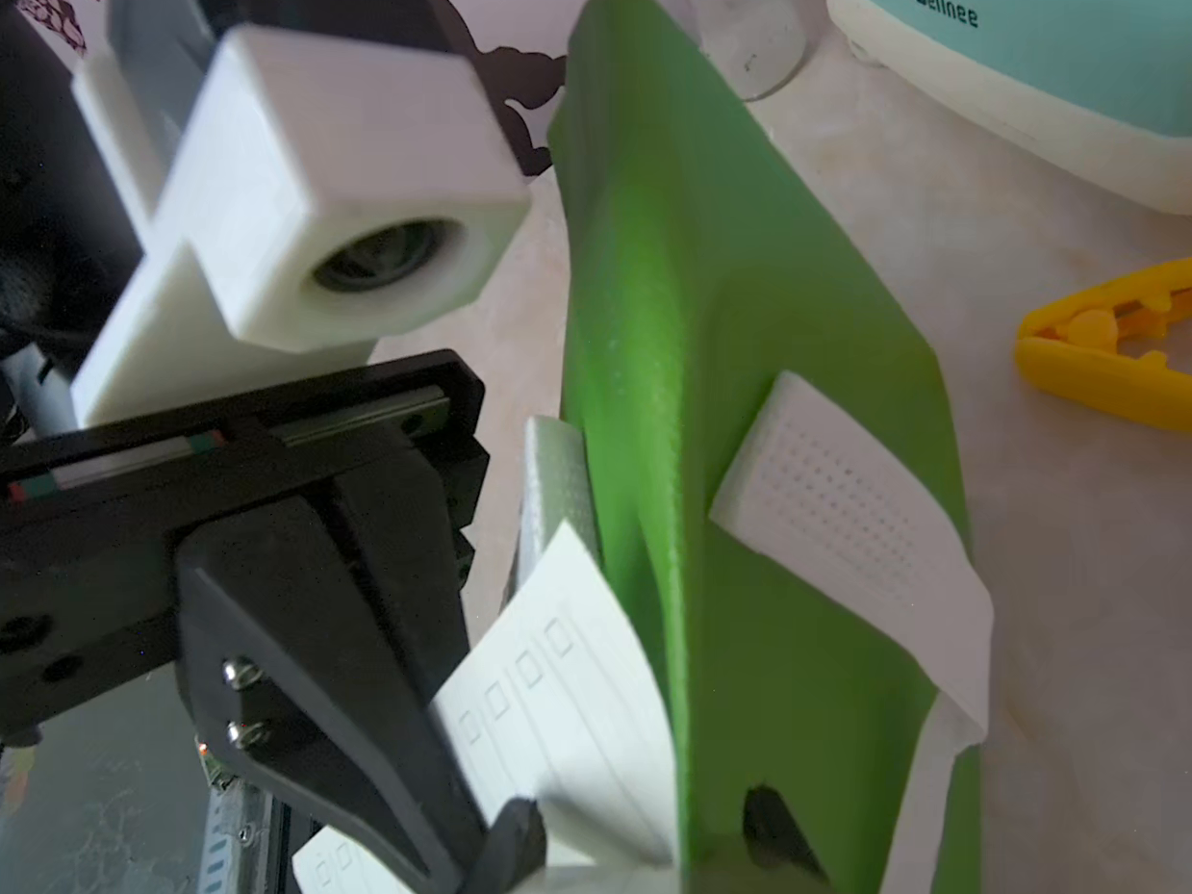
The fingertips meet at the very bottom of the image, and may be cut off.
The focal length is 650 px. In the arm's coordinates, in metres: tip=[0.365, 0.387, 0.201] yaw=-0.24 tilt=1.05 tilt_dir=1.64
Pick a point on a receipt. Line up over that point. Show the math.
Receipt: at (555, 709)
Where the gripper would land: (651, 837)
Gap right in the image ≈ -0.008 m
Gap up in the image ≈ 0.015 m
Image right, in the arm's axes = (cos(yaw), sin(yaw)) = (cos(-0.24), sin(-0.24)) = (0.971, -0.238)
Image up, in the arm's axes = (-sin(yaw), cos(yaw)) = (0.238, 0.971)
Move = gap right × image right + gap up × image up = -0.008 × (0.971, -0.238) + 0.015 × (0.238, 0.971) = (-0.004, 0.016) m
Goal = tip + move = (0.365, 0.387) + (-0.004, 0.016) = (0.361, 0.403) m
Length of the move = √((-0.004)² + 0.016²) = 0.016 m
Lined up before the move (within 0.02 m)? 0.016 < 0.02, so yes
